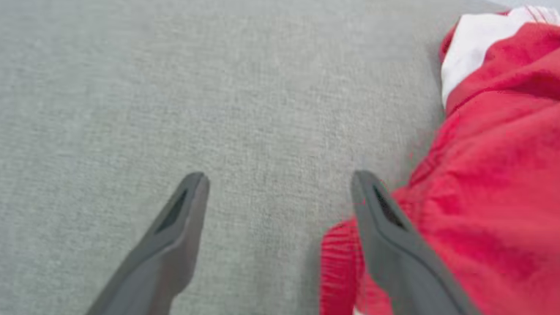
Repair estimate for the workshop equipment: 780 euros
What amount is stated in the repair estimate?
780 euros
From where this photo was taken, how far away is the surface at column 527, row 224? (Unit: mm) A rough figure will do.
~158 millimetres
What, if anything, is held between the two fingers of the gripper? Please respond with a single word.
Nothing
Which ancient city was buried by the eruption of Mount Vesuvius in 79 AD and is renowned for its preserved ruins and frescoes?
Pompeii
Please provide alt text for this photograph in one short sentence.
Red and white fabric lies on a grey textured surface near two dark gripper fingers.
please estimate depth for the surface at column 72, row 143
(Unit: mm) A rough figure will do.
~160 millimetres
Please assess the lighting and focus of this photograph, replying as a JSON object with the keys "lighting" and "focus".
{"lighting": "bright and even", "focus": "slightly soft"}
